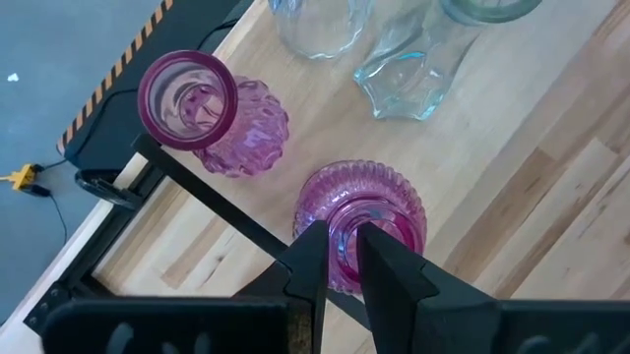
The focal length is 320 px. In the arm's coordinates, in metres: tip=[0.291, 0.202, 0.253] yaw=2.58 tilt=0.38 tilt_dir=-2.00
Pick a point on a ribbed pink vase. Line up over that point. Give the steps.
Ribbed pink vase: pixel (361, 218)
Spot straight below the gripper: (346, 235)
Offset right in the picture ≈ 0.006 m
Offset up in the picture ≈ 0.006 m
Picture right, in the arm's axes = (cos(yaw), sin(yaw)) = (cos(2.58), sin(2.58)) = (-0.846, 0.533)
Picture up, in the arm's axes = (-sin(yaw), cos(yaw)) = (-0.533, -0.846)
Move = offset right × picture right + offset up × picture up = 0.006 × (-0.846, 0.533) + 0.006 × (-0.533, -0.846) = (-0.008, -0.002) m
Goal = tip + move = (0.291, 0.202) + (-0.008, -0.002) = (0.283, 0.200) m
Distance to move = √((-0.008)² + (-0.002)²) = 0.008 m
Lined up before moving (within 0.02 m)? 0.008 < 0.02, so yes
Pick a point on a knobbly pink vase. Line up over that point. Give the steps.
Knobbly pink vase: pixel (219, 114)
Spot straight below the gripper: (346, 235)
Offset right in the picture ≈ -0.048 m
Offset up in the picture ≈ 0.044 m
Picture right, in the arm's axes = (cos(yaw), sin(yaw)) = (cos(2.58), sin(2.58)) = (-0.846, 0.533)
Picture up, in the arm's axes = (-sin(yaw), cos(yaw)) = (-0.533, -0.846)
Move = offset right × picture right + offset up × picture up = -0.048 × (-0.846, 0.533) + 0.044 × (-0.533, -0.846) = (0.017, -0.063) m
Goal = tip + move = (0.291, 0.202) + (0.017, -0.063) = (0.308, 0.139) m
Distance to move = √(0.017² + (-0.063)²) = 0.065 m
Lined up before moving (within 0.02 m)? 0.065 ≥ 0.02, so no
